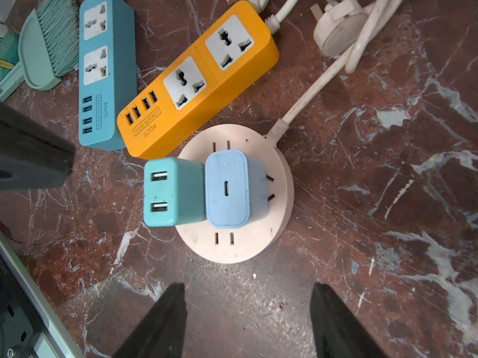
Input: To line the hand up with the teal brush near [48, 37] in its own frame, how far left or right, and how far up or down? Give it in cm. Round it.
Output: left by 27 / up by 8
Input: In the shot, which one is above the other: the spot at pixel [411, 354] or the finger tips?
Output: the finger tips
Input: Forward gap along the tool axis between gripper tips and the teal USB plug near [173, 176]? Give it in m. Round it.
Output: 0.06
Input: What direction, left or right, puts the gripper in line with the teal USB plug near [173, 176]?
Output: left
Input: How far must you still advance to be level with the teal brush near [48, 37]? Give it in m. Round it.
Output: 0.29
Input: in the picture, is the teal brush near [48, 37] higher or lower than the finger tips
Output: higher
